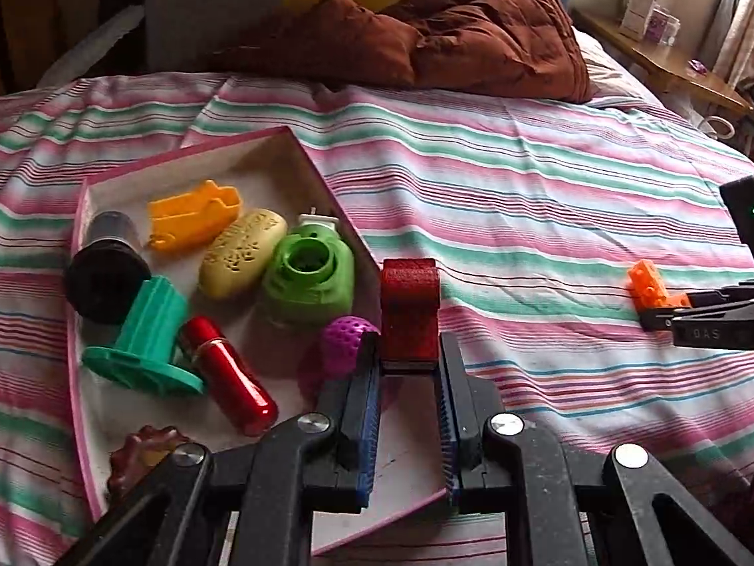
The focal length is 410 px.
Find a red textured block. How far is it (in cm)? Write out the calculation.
Location: (409, 312)
Edges: (409, 372), (410, 259)
Apparent size = √((410 − 409)² + (372 − 259)²) = 113 px
Actual size ≈ 3.4 cm
Distance = focal length × actual size / apparent size = 410 × 3.4 / 113 = 12.3 cm
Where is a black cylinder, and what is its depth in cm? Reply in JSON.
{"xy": [107, 271], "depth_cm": 19.0}
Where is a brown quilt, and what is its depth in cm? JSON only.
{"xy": [456, 32], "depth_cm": 50.0}
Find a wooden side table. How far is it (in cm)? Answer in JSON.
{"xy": [662, 58], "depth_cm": 96.1}
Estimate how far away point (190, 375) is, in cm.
17.4
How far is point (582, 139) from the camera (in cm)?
48.7
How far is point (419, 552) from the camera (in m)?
0.157
